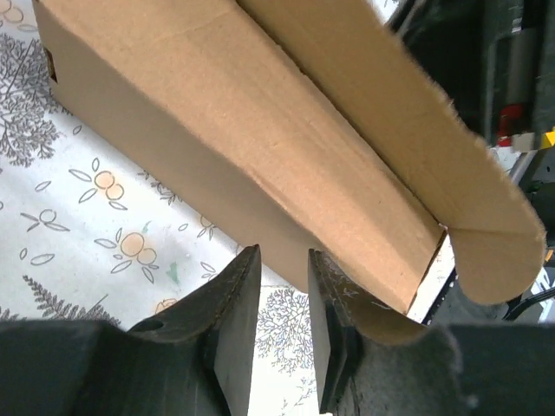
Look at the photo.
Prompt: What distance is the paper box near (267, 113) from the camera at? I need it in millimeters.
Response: 139 millimeters

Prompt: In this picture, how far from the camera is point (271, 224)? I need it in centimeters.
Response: 16.1 centimeters

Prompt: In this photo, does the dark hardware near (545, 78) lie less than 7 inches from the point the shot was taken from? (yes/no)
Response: yes

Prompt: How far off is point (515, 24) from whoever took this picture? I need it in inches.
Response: 4.6 inches

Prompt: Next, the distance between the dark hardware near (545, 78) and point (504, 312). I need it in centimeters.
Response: 28.3 centimeters

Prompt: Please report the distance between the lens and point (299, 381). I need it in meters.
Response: 0.238 meters

